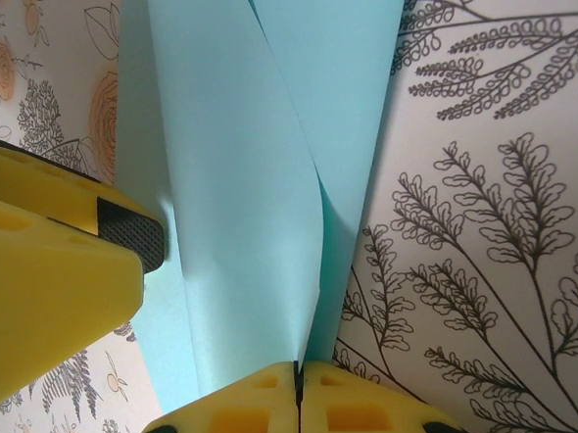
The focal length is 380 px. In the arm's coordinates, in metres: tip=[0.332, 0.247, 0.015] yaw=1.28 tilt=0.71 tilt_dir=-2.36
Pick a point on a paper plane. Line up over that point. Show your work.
Paper plane: at (242, 196)
Going straight down, the gripper lands at: (306, 375)
Error right in the image ≈ -0.015 m
Error up in the image ≈ 0.044 m
Image right, in the arm's axes = (cos(yaw), sin(yaw)) = (cos(1.28), sin(1.28)) = (0.287, 0.958)
Image up, in the arm's axes = (-sin(yaw), cos(yaw)) = (-0.958, 0.287)
Move = error right × image right + error up × image up = -0.015 × (0.287, 0.958) + 0.044 × (-0.958, 0.287) = (-0.046, -0.002) m
New position = tip + move = (0.332, 0.247) + (-0.046, -0.002) = (0.286, 0.245) m
Distance to move = √((-0.046)² + (-0.002)²) = 0.046 m
Lined up to begin with (within 0.02 m)? 0.046 ≥ 0.02, so no
